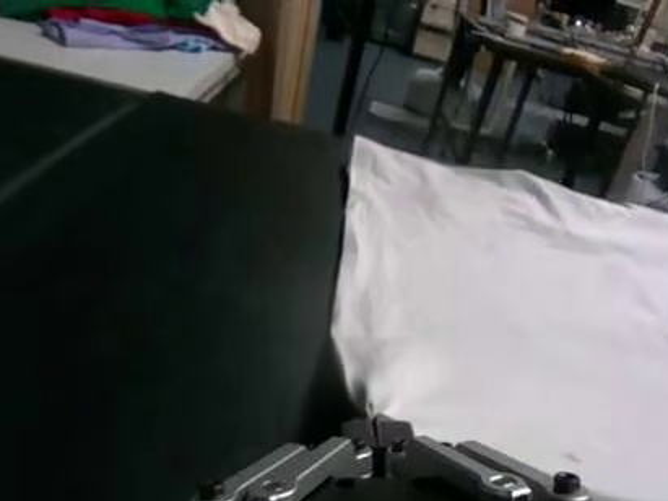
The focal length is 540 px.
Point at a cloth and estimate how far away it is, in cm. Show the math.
Location: (85, 31)
Endpoints: (42, 31), (216, 39)
Size in pixels = sqrt((216 - 42)^2 + (39 - 31)^2) = 174 px
Physical size: about 23.9 cm
Distance = focal length * physical size / size in pixels = 540 * 23.9 / 174 = 74.2 cm
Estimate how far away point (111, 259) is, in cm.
34.1
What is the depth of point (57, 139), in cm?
45.7
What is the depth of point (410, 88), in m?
3.915
